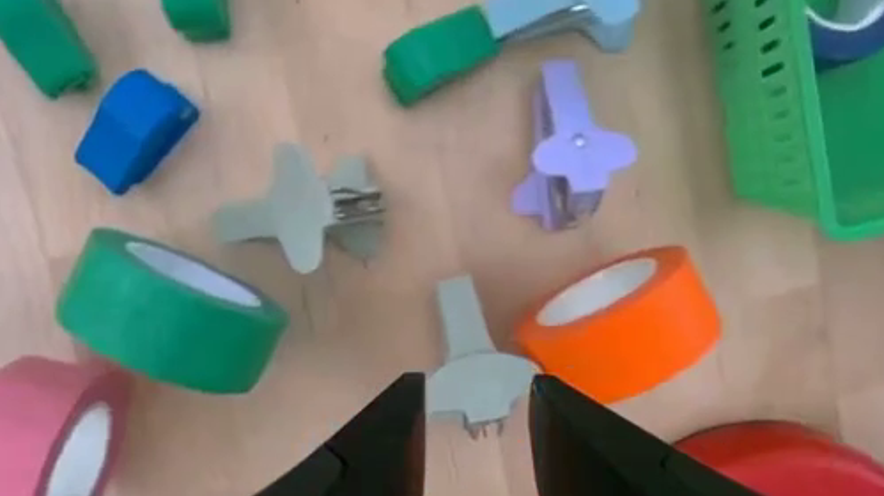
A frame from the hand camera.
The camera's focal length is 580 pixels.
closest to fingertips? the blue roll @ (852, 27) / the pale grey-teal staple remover pale grey-teal staple remover
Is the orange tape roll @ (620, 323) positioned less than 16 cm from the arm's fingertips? Yes
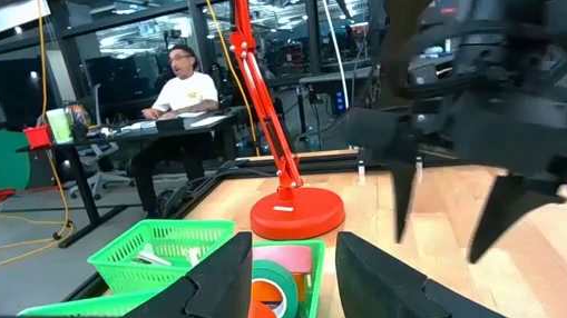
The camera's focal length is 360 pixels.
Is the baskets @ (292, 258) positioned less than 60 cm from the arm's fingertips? Yes
